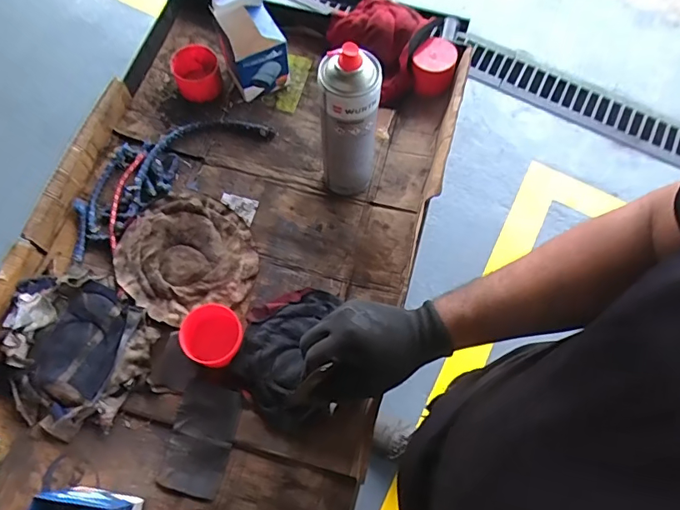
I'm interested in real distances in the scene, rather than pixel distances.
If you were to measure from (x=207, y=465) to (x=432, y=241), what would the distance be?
3.741 feet

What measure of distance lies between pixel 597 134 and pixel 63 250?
189.8 cm

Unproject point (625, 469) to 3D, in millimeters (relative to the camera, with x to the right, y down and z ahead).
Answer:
(140, 105, 235)

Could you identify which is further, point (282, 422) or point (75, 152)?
point (75, 152)

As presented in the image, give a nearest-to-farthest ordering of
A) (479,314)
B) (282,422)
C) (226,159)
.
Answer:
(479,314)
(282,422)
(226,159)

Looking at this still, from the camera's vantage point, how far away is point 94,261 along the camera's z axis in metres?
0.620

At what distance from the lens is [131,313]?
57.5cm

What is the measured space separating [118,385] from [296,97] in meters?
0.469

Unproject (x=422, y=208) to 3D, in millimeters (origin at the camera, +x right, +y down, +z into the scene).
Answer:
(102, -57, 590)

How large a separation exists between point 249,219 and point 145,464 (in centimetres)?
31.8

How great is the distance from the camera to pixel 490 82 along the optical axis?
1884mm

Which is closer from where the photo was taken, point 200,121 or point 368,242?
point 368,242

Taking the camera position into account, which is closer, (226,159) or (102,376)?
(102,376)

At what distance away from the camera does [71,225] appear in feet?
2.104

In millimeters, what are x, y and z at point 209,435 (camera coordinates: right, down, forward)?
(-147, 203, 539)

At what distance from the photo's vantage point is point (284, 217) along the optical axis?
640 millimetres

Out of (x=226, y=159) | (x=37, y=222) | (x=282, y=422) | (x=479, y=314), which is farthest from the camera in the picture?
(x=226, y=159)

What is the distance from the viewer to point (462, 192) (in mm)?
1612

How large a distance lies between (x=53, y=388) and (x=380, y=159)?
1.645 ft

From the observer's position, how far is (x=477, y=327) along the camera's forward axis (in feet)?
1.478

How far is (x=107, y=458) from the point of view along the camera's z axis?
0.543 metres

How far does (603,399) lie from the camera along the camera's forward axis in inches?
10.53

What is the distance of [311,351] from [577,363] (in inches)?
9.12
